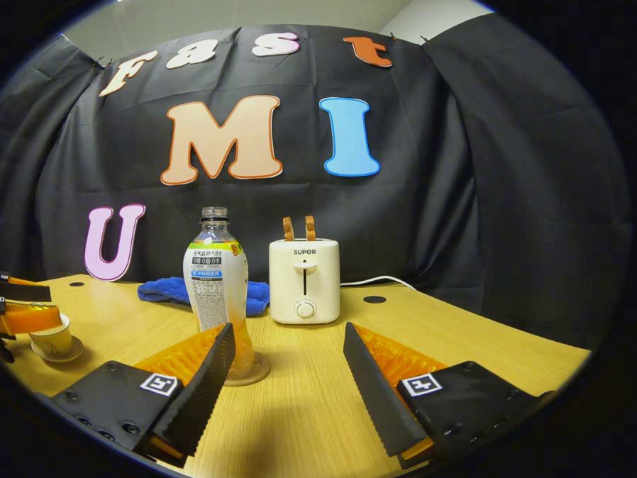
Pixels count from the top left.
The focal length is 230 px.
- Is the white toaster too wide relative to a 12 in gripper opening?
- no
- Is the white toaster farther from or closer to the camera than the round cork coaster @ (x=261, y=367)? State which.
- farther
